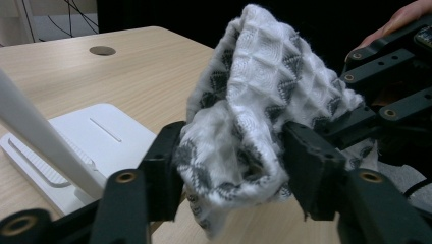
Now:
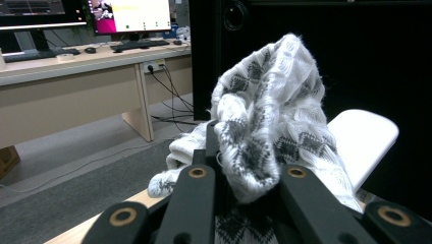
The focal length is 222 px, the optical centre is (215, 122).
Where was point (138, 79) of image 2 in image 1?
out of view
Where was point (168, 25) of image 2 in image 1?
out of view
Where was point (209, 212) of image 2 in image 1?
on the gripper
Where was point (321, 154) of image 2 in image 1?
moved
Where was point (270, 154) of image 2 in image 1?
moved
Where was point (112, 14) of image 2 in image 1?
out of view
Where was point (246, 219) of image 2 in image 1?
moved
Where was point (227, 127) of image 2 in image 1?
moved
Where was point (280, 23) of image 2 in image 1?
out of view
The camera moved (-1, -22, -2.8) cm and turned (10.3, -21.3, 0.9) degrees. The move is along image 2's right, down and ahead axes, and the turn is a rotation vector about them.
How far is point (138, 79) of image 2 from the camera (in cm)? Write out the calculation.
In image 1: out of view, so can't triangulate
Estimated depth ≈ 160.4 cm
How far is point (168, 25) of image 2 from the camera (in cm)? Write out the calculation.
In image 1: out of view, so can't triangulate
Estimated depth ≈ 189.3 cm
